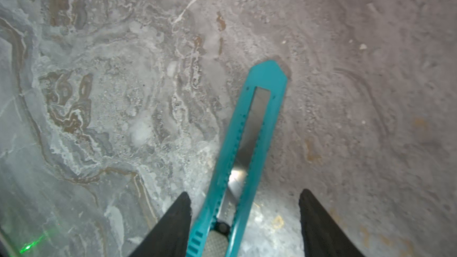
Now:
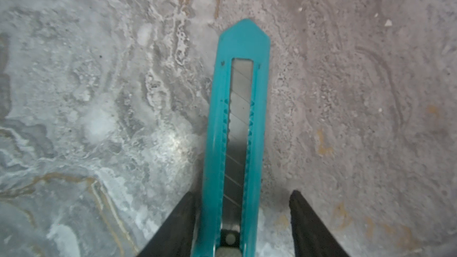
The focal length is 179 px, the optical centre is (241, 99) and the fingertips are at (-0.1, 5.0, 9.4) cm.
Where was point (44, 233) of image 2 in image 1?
[103, 212]
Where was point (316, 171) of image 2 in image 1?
[307, 176]
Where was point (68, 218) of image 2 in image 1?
[118, 202]
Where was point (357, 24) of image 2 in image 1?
[333, 49]
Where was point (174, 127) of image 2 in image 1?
[190, 135]
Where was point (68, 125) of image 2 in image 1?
[122, 133]
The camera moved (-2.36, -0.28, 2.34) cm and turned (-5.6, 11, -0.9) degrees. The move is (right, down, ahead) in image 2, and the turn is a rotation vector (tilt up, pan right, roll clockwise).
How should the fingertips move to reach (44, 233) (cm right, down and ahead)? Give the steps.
Same point in image 1: (103, 212)
Lens distortion: small
With the camera's turn undone = (103, 212) rotated by (5.6, -11, 0.9) degrees = (47, 205)
Shift in y = 205 - 233 = -28 px
Pixels from centre = 205 - 99 = 106 px
Depth = (focal length × move down - pixels from centre × move ahead) / shift = (179 × (-0.28) - 106 × 2.34) / (-28) = (-50.12 - 248.04) / (-28) = -298.16 / (-28) = 10.6 cm
Right of the camera ≈ -11.7 cm
Down from the camera ≈ 7.5 cm
Offset = (right, down, depth) - fingertips = (-11.7, 7.5, 10.6) - (-0.1, 5.0, 9.4) = (-11.6, 2.5, 1.2) cm
Would the fingertips close on that exact spot? no
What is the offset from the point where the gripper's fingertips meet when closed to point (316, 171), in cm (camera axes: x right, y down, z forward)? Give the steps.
Same point in image 1: (307, 176)
Lens distortion: small
With the camera's turn undone = (307, 176) rotated by (5.6, -11, 0.9) degrees = (268, 154)
Shift in x = 268 - 316 = -48 px
Pixels from centre = 268 - 241 = 27 px
Depth = (focal length × move right - pixels from centre × move ahead) / shift = (179 × (-2.36) - 27 × 2.34) / (-48) = (-422.44 - 63.18) / (-48) = -485.62 / (-48) = 10.1 cm
Right of the camera ≈ 4.3 cm
Down from the camera ≈ 3.8 cm
Offset = (right, down, depth) - fingertips = (4.3, 3.8, 10.1) - (-0.1, 5.0, 9.4) = (4.4, -1.2, 0.7) cm
Would the fingertips close on that exact spot? maybe
